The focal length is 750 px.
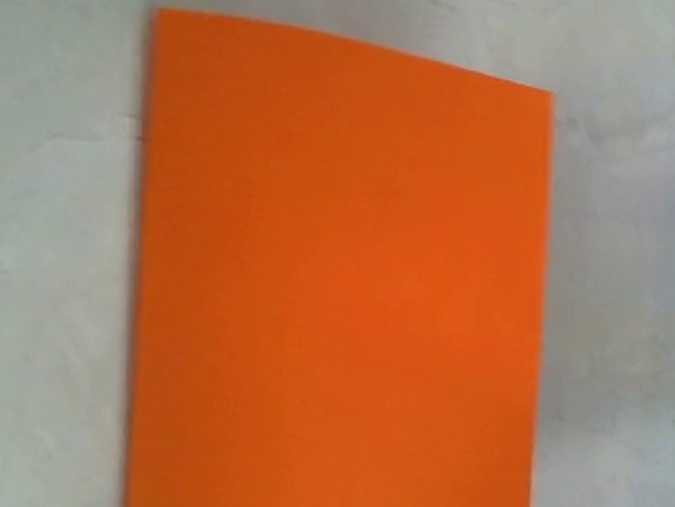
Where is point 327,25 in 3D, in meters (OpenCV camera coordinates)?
(-0.002, -0.060, 0.205)

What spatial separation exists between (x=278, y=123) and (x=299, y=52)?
0.056ft

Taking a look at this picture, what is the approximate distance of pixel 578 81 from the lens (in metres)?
0.297

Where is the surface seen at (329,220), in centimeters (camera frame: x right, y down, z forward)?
(-0.1, -0.7, 17.6)

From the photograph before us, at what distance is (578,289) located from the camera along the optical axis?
1.023ft

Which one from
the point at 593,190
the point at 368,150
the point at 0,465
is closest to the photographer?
the point at 0,465

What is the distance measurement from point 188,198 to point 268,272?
0.024 m

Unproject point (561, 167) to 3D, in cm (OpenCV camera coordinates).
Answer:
(8.9, -3.4, 29.3)

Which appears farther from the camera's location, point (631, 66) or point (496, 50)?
point (631, 66)

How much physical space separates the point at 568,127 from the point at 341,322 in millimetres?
164

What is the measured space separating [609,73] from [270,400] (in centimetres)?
22.2

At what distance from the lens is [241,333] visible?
6.73 inches

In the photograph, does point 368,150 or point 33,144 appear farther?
point 368,150

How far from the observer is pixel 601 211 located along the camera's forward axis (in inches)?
12.62

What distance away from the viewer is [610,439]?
349mm

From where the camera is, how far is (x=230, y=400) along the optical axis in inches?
6.71

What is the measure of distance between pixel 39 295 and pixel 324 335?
2.36 inches

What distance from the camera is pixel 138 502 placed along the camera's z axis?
0.561 feet

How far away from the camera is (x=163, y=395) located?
17.0cm

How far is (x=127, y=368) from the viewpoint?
173mm

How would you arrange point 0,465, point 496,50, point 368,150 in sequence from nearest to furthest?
point 0,465 → point 368,150 → point 496,50

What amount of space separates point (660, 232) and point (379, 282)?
0.242 m
